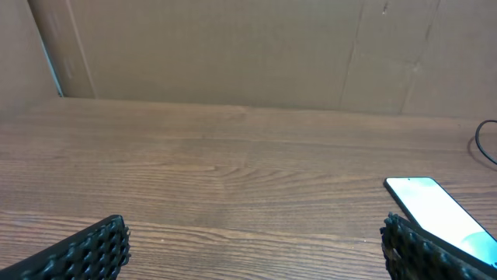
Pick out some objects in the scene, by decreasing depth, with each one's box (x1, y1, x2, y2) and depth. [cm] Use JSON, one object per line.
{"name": "brown cardboard panel", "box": [0, 0, 57, 120], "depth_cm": 59.7}
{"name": "brown cardboard panel", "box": [30, 0, 95, 98], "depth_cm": 59.4}
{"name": "brown cardboard panel", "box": [340, 51, 413, 114], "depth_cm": 57.5}
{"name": "brown cardboard panel", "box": [70, 0, 362, 109], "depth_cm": 56.5}
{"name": "brown cardboard panel", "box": [403, 0, 497, 118], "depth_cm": 55.1}
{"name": "brown cardboard panel", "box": [357, 0, 440, 62], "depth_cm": 51.5}
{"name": "white smartphone", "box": [384, 177, 497, 268], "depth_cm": 33.7}

